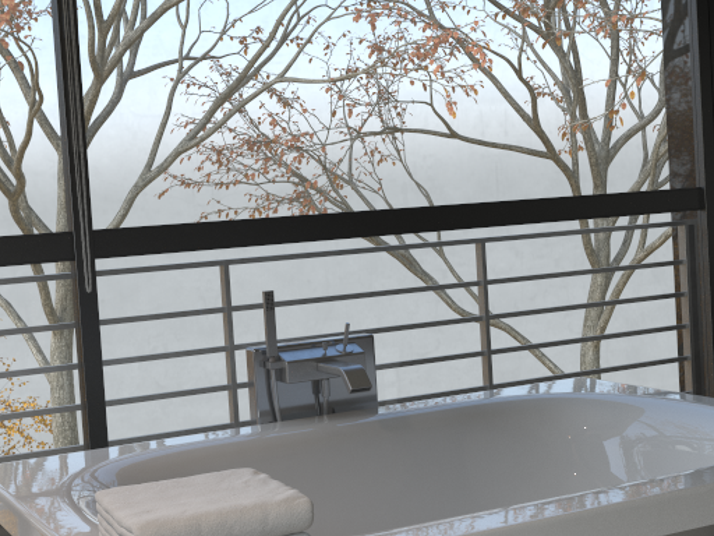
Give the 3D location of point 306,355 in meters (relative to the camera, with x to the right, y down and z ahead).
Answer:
(-0.15, 0.25, 3.59)

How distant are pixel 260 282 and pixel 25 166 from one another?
1159mm

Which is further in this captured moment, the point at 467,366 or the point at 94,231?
the point at 467,366

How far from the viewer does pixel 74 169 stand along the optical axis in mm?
3827

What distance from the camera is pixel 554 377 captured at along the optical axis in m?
8.20

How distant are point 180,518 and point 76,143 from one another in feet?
6.78

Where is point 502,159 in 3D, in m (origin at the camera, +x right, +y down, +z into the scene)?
(0.75, -0.55, 6.38)

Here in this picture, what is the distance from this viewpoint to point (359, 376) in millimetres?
3448

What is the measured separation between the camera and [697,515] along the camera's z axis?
2540 millimetres

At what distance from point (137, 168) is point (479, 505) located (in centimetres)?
261

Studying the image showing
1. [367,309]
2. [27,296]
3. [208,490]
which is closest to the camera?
[208,490]

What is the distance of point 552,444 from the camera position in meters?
3.65

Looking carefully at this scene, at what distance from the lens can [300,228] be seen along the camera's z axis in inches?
166

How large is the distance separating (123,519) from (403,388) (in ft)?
12.9

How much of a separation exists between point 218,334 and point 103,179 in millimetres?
858

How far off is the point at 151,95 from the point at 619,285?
15.3 metres

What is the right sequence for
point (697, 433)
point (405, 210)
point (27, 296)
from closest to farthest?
point (697, 433)
point (405, 210)
point (27, 296)

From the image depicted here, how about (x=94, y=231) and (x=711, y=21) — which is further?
(x=711, y=21)

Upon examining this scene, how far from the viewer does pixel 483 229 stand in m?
6.25

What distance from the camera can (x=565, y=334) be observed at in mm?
6580

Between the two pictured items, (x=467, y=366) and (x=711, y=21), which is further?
(x=467, y=366)

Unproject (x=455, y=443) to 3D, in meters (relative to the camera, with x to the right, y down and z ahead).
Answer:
(0.28, 0.51, 3.59)

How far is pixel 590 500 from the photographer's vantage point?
248 cm
